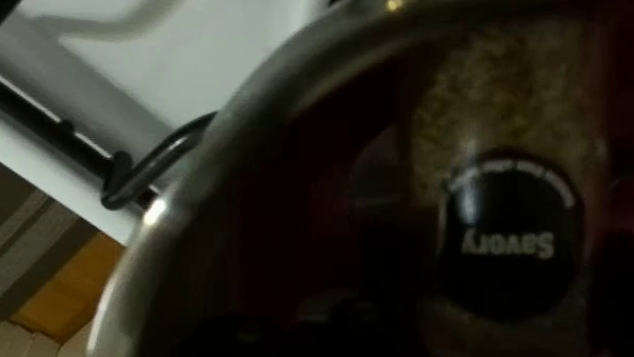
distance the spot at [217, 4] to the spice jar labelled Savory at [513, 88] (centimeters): 14.3
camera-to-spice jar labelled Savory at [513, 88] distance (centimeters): 13.0
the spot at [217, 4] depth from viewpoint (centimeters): 25.1
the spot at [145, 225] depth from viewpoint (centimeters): 12.1
